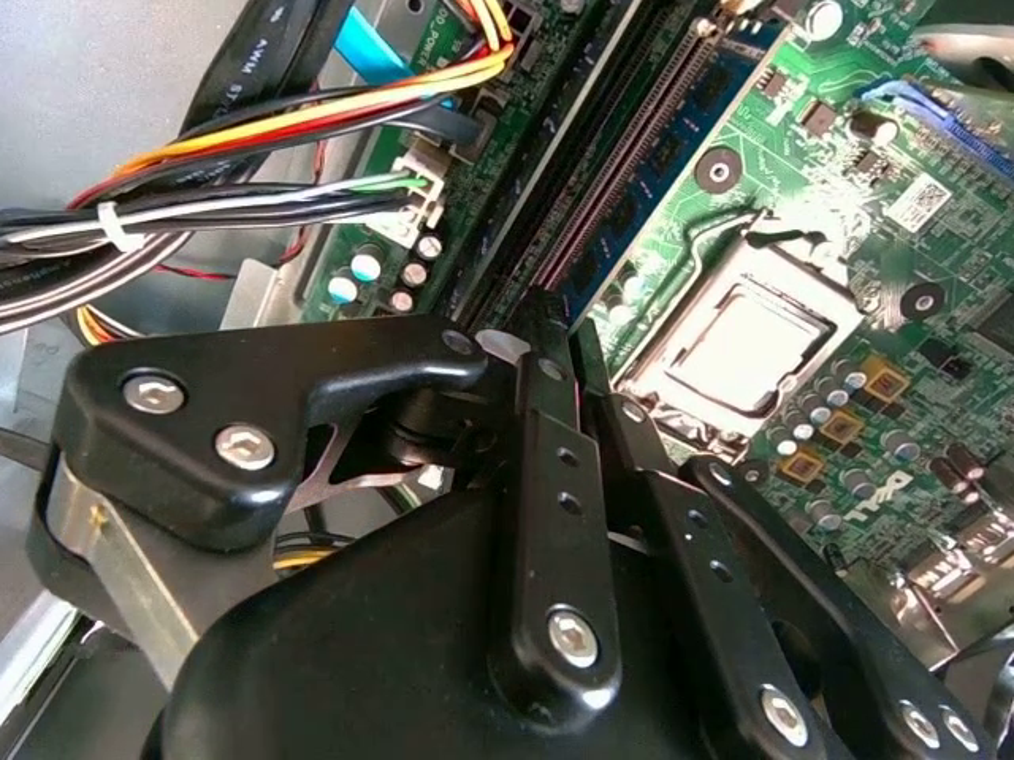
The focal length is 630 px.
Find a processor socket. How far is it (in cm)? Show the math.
Position in the image: (766, 320)
Edges: (688, 414), (812, 264)
Apparent size = sqrt((812 - 688)^2 + (414 - 264)^2) = 195 px
Physical size: about 5.6 cm
Depth = focal length * physical size / apparent size = 630 * 5.6 / 195 = 18.1 cm
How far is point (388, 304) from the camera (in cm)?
17.4
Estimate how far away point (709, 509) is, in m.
0.102
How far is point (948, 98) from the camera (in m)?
0.129
